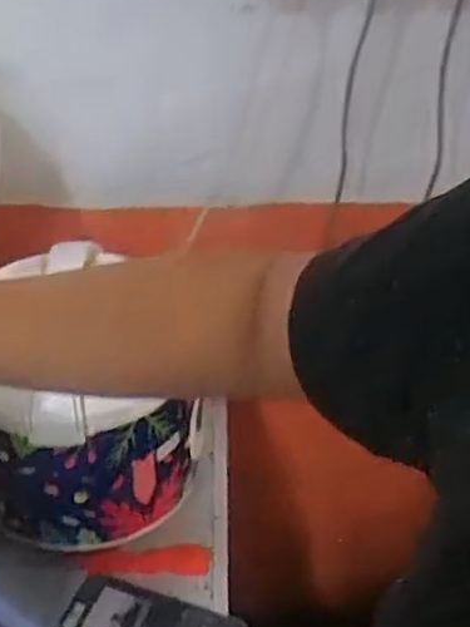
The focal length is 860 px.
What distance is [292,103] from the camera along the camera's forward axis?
975 mm

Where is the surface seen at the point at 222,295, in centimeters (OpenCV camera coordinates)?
(-0.8, -1.0, 52.1)

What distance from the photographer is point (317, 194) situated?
105.9 centimetres

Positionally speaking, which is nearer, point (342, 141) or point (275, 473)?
point (275, 473)

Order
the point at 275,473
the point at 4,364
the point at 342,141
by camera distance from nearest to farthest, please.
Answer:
the point at 4,364 < the point at 275,473 < the point at 342,141

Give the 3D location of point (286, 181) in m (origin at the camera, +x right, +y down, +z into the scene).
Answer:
(0.058, -0.152, 1.035)

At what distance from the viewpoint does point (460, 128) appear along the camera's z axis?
101.2 centimetres

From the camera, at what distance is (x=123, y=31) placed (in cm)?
95.0

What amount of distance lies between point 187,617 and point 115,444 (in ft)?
0.615

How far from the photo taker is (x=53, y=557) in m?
0.845

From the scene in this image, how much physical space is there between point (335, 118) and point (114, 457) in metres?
0.461

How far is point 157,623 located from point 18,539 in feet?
0.542

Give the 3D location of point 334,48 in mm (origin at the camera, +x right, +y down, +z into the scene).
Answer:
(101, -276, 953)

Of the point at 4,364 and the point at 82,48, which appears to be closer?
the point at 4,364

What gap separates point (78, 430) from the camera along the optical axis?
2.432 feet

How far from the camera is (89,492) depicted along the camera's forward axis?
0.795 metres

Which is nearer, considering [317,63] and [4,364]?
[4,364]

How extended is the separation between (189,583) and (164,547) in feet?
0.165

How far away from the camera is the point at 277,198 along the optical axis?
1058mm

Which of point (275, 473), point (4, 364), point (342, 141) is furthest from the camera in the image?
point (342, 141)

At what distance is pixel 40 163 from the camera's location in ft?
3.369

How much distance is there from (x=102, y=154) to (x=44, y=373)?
620 millimetres

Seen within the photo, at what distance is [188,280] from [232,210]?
1.808ft
